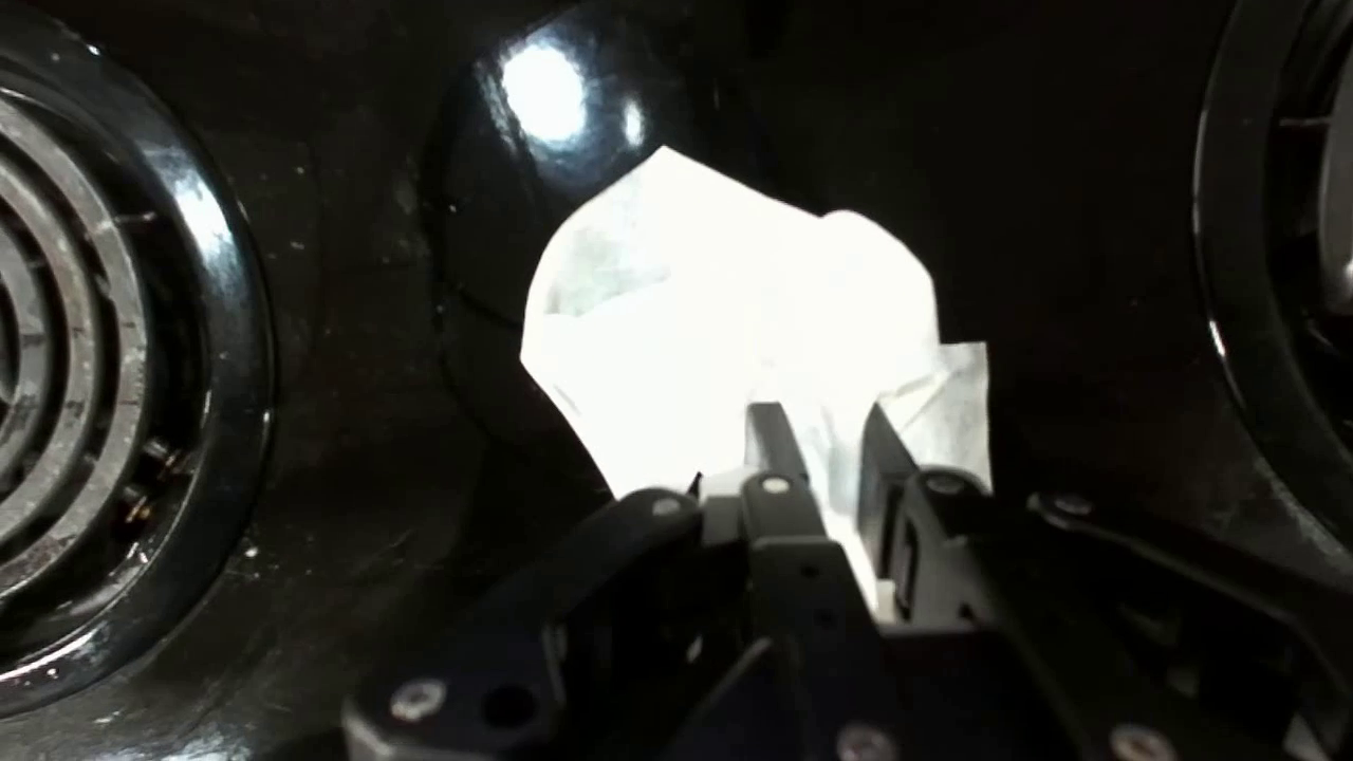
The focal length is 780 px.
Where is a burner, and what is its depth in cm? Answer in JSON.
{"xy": [133, 320], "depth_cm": 18.6}
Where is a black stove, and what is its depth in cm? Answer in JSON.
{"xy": [293, 461], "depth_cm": 20.0}
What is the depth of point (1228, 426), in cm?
19.7
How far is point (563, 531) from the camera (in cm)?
20.1
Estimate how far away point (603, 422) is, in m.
0.180
